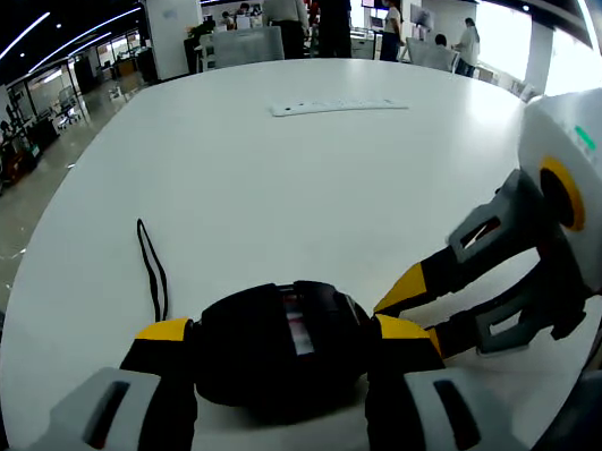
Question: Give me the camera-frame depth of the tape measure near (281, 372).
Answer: 8.1 centimeters.

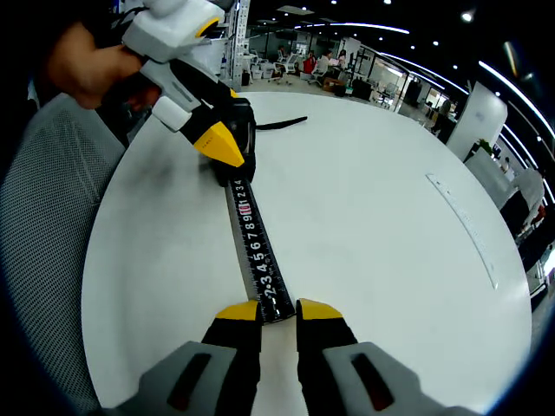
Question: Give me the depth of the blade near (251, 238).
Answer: 14.4 centimeters.

